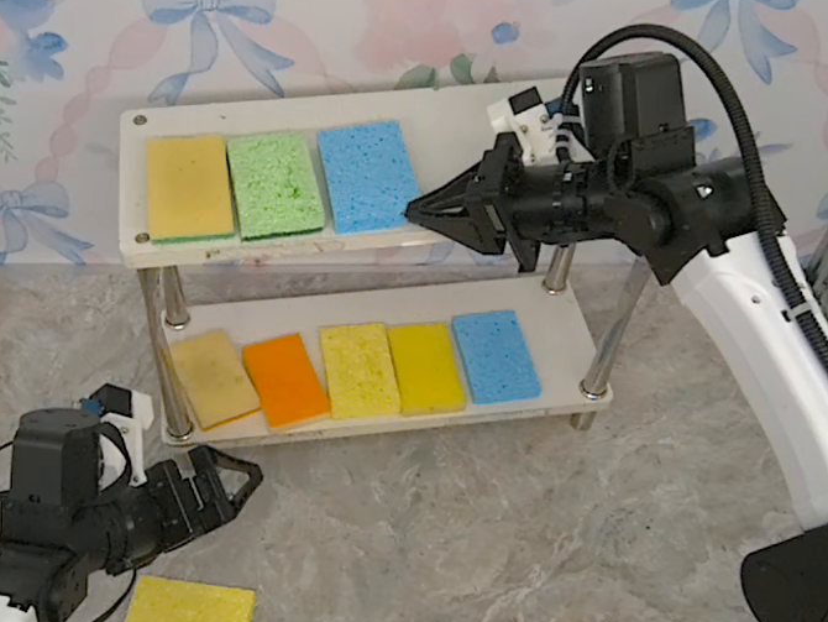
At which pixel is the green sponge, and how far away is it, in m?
(274, 176), 0.795 m
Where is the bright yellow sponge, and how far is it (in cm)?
(424, 353), 104.5 cm
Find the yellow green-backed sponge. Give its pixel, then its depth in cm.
(190, 186), 79.2 cm
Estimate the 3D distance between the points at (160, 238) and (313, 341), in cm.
33.4
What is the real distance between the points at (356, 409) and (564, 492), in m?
0.251
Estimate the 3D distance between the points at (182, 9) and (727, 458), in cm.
78.7
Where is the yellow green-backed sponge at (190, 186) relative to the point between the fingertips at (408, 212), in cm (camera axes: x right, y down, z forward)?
-18.5, -2.5, 1.7
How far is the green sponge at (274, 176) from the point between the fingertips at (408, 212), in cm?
12.0
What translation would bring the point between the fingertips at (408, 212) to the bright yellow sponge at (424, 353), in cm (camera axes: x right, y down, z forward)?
4.1, 11.4, 27.0
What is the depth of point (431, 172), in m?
0.827
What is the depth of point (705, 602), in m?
0.939
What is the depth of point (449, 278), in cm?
123.1
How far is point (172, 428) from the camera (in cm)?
97.9
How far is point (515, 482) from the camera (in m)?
1.029
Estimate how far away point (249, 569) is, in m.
0.965
